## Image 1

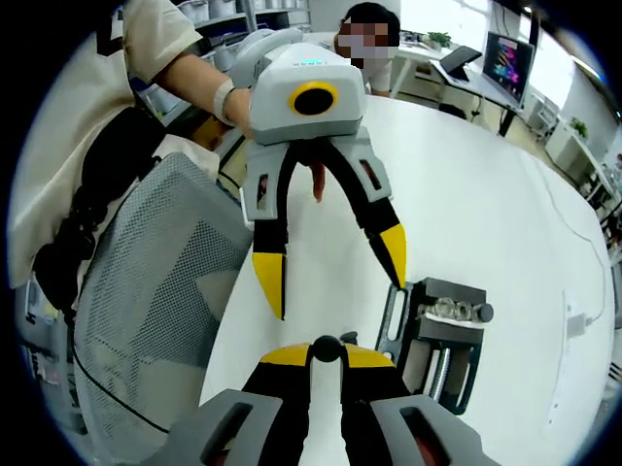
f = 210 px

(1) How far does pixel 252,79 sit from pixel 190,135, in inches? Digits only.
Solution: 56.0
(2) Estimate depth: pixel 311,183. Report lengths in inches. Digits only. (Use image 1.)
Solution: 12.0
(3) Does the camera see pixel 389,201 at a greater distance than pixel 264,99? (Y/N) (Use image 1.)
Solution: Y
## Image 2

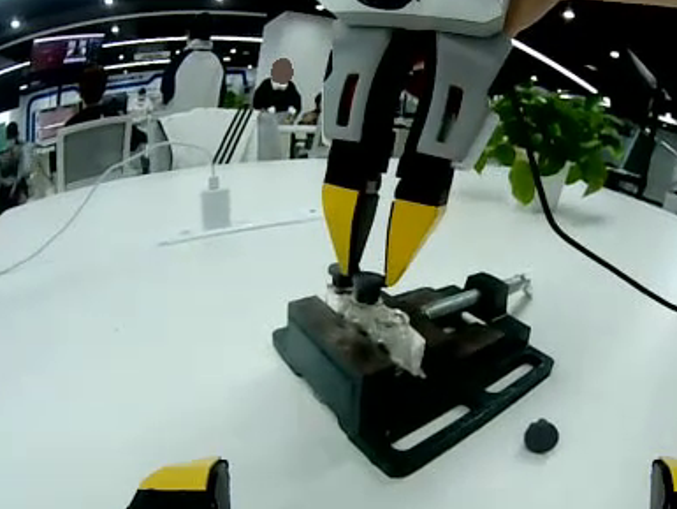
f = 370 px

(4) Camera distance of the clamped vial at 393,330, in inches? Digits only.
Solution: 7.2
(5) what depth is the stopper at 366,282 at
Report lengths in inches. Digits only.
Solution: 7.4
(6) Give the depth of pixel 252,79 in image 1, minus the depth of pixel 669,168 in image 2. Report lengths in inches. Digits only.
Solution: -129.4
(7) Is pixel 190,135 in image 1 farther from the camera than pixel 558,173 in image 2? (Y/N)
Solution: Y
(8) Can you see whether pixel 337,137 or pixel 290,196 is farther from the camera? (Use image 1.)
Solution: pixel 290,196
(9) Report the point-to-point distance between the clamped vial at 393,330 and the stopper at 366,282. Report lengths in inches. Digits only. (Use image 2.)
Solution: 1.1
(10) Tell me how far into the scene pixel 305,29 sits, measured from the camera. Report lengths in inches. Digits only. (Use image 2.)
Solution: 188.9
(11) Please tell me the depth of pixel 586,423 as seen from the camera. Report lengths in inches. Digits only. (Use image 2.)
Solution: 6.7
